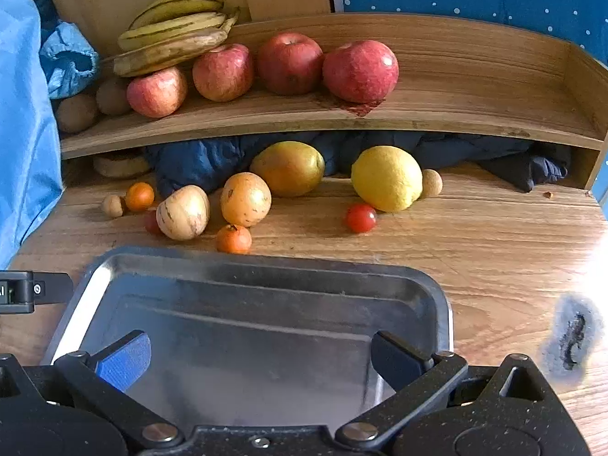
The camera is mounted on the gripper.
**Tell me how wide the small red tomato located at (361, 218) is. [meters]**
The small red tomato located at (361, 218) is approximately 0.026 m in width.

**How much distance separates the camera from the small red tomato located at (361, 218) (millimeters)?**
The small red tomato located at (361, 218) appears at a camera distance of 261 mm.

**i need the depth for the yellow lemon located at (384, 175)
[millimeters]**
In this image, the depth of the yellow lemon located at (384, 175) is roughly 249 mm.

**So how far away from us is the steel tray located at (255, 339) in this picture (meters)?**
The steel tray located at (255, 339) sits 0.230 m from the camera.

